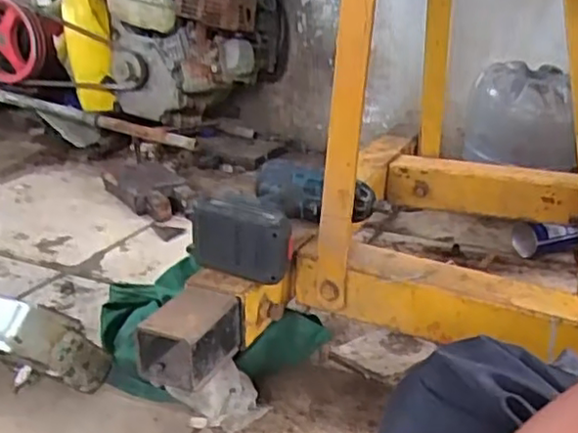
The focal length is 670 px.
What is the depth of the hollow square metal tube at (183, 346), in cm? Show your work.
Endpoints: (189, 287), (190, 393)
Actual size ≈ 11.1 cm
Size in pixels = √((190 − 189)² + (393 − 287)²) = 106 px
Depth = focal length × actual size ÷ size in pixels = 670 × 11.1 ÷ 106 = 70.2 cm
